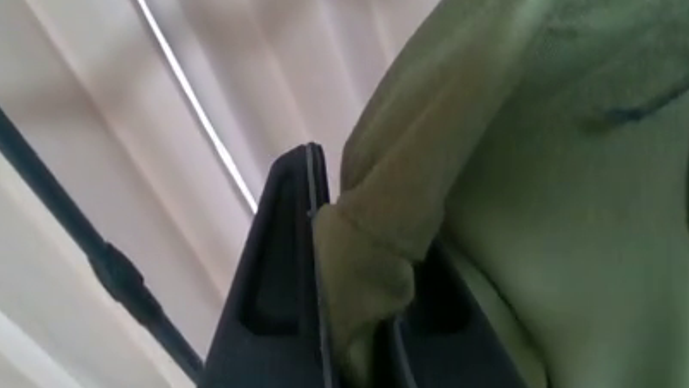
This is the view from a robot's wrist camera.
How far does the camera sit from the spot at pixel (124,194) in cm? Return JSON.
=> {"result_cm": 68.8}
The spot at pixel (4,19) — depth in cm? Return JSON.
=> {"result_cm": 51.7}
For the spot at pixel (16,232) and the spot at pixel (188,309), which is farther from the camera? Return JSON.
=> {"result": "spot at pixel (188,309)"}
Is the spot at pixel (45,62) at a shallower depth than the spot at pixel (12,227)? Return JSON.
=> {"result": true}
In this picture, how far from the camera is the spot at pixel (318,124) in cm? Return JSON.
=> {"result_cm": 73.4}
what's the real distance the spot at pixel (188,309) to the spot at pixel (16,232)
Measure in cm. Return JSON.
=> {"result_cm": 28.3}
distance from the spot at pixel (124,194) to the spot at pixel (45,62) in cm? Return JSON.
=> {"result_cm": 19.6}
